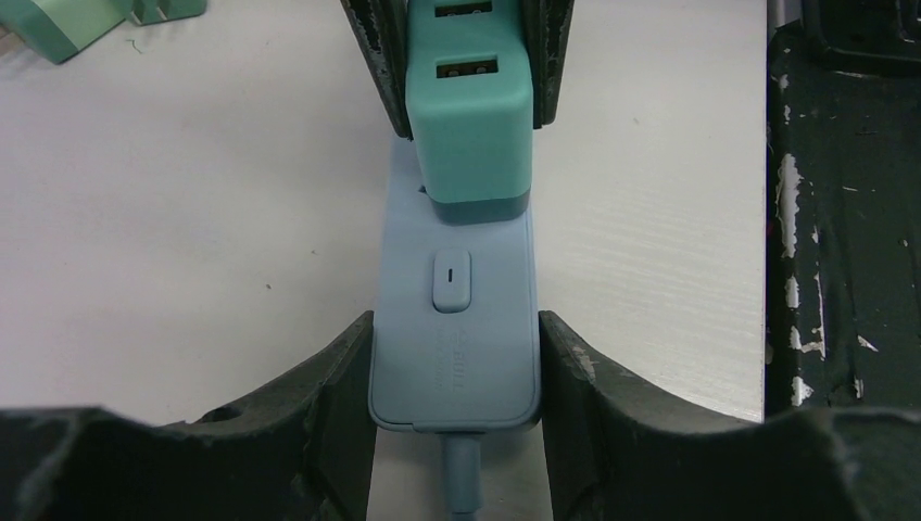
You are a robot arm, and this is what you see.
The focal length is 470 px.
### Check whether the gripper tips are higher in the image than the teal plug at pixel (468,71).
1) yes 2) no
2

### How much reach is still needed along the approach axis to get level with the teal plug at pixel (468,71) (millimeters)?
10 millimeters

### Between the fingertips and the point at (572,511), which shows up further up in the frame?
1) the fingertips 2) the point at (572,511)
1

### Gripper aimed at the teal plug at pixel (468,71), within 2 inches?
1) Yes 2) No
2

